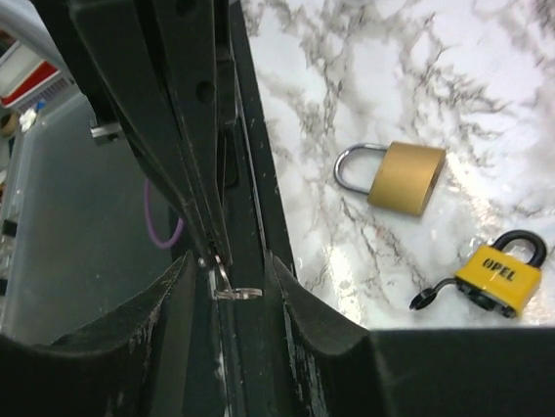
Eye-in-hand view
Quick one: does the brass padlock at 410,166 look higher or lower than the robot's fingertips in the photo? higher
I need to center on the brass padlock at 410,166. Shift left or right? right
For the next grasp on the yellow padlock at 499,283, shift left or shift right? right
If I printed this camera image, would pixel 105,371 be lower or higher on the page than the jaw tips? lower
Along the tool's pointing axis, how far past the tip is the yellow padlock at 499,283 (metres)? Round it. 0.06 metres
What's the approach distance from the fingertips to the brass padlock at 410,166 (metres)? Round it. 0.17 metres
